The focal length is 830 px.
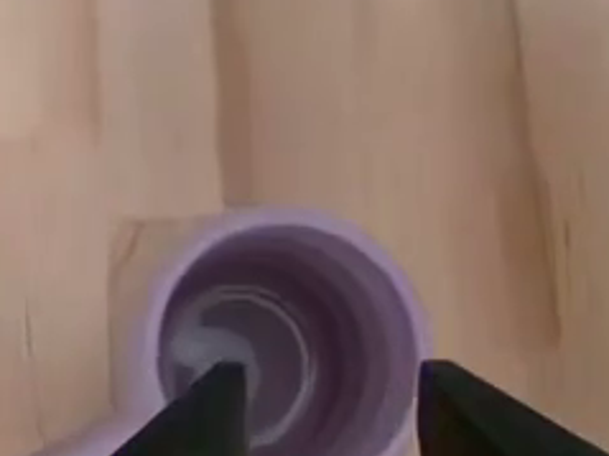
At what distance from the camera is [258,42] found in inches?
13.78

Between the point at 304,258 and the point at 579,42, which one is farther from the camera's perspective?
the point at 579,42

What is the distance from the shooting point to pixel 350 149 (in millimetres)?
350

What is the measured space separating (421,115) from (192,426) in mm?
292

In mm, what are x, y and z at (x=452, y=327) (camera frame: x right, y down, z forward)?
(60, 41, 344)

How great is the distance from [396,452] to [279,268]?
0.268 ft

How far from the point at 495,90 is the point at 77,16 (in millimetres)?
181

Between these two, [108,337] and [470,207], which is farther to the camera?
[470,207]

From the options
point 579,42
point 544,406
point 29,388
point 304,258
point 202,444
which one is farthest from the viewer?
point 579,42

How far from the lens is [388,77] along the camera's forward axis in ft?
1.183

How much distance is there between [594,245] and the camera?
1.203ft

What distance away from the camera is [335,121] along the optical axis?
35.1cm

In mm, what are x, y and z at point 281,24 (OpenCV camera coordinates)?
(-10, -86, 354)

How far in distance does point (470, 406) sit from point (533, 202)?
0.940 ft

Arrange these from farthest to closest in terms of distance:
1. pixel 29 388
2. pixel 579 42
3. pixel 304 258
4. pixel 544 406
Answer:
pixel 579 42, pixel 544 406, pixel 29 388, pixel 304 258

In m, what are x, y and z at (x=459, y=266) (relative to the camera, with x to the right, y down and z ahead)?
(0.064, 0.016, 0.350)

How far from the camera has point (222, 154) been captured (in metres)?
0.336

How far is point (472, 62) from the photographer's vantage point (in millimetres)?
372

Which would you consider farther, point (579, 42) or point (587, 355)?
point (579, 42)

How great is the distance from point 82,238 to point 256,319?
7.3cm

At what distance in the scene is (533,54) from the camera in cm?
37.9

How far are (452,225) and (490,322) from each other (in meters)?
0.043

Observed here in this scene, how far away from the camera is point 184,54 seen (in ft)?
1.120
